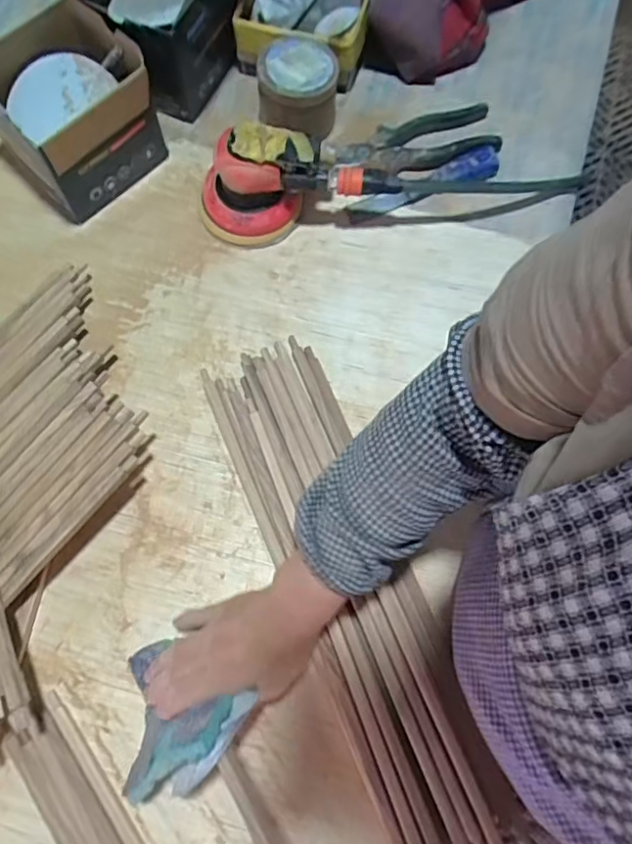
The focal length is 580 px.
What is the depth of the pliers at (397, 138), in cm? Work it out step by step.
Edges: (324, 159), (487, 115)
Actual span parallel to the image plane ≈ 18.5 cm
Span in the image = √((487 − 324)² + (159 − 115)²) = 169 px
Distance = focal length × actual span / span in the image = 580 × 18.5 / 169 = 63.5 cm
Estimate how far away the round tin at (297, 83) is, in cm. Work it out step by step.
Edges: (314, 38), (314, 141)
Actual span parallel to the image plane ≈ 11.1 cm
Span in the image = 141 − 38 = 103 px
Distance = focal length × actual span / span in the image = 580 × 11.1 / 103 = 62.5 cm
